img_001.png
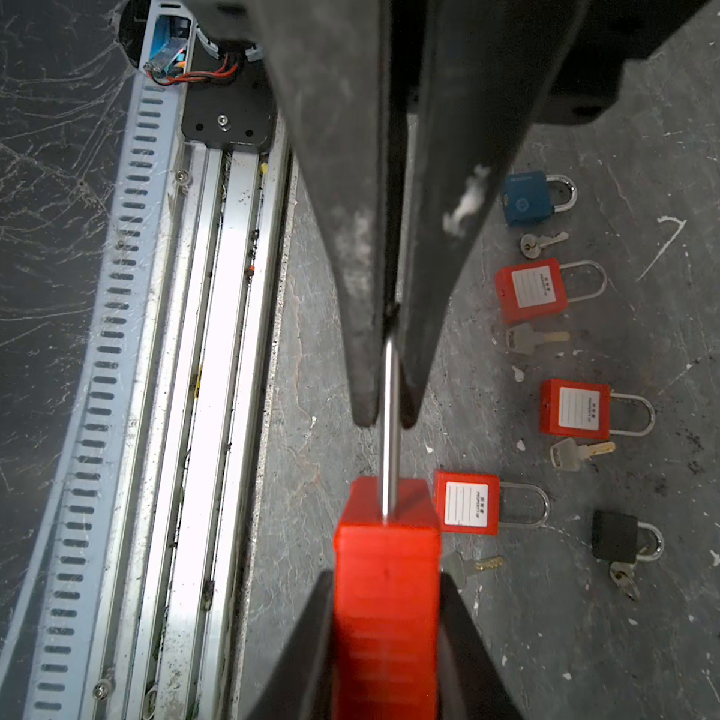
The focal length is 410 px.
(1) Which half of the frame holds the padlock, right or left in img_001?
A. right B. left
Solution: A
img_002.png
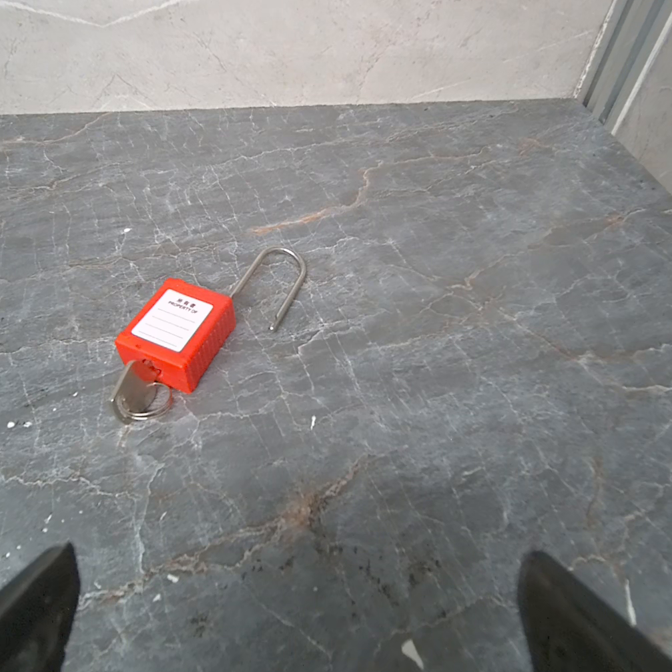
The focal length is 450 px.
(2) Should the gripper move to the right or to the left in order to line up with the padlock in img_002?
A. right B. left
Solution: B
